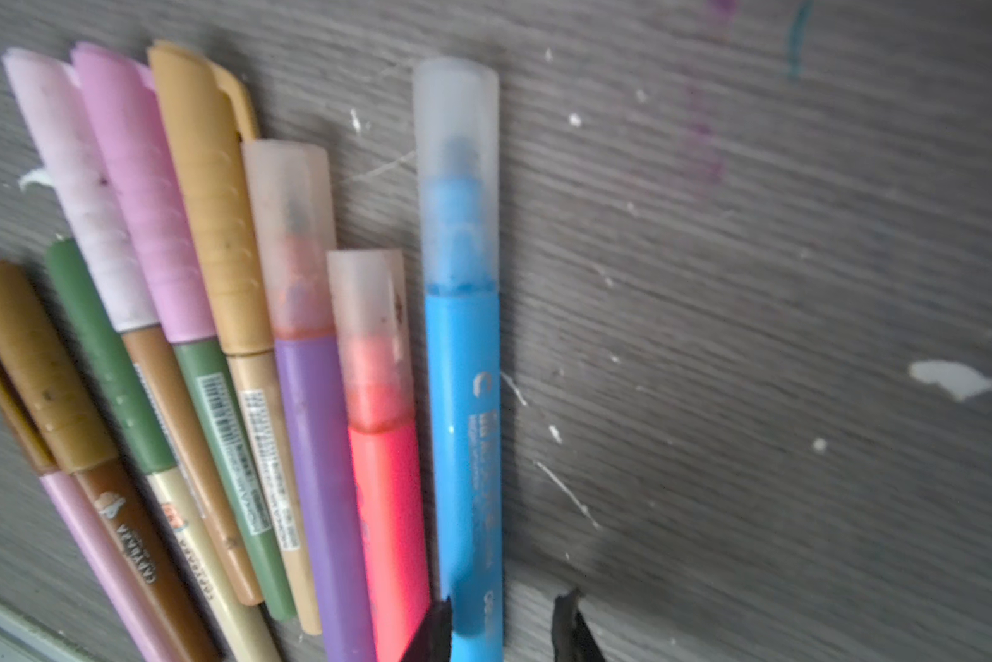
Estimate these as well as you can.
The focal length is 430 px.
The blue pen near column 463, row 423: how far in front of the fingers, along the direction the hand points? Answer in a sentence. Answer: Ignoring sideways offset, the blue pen near column 463, row 423 is ahead of the fingertips along the gripper's axis by 0.012 metres.
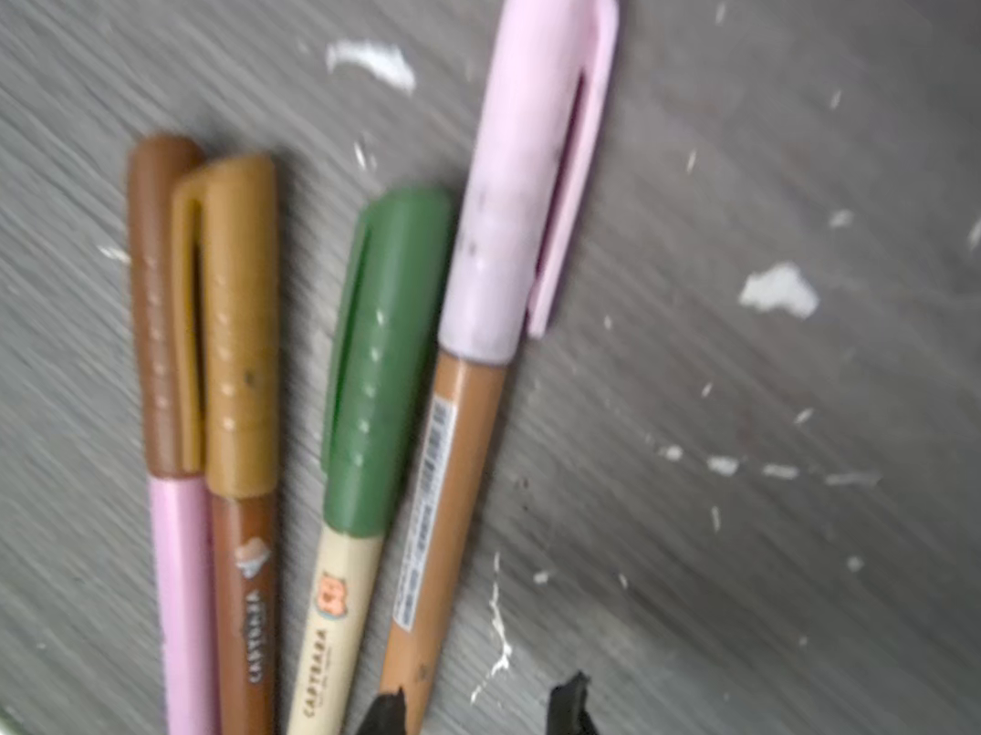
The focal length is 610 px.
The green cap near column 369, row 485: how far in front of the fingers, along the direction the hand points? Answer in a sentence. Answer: Ignoring sideways offset, the green cap near column 369, row 485 is ahead of the fingertips along the gripper's axis by 0.028 metres.
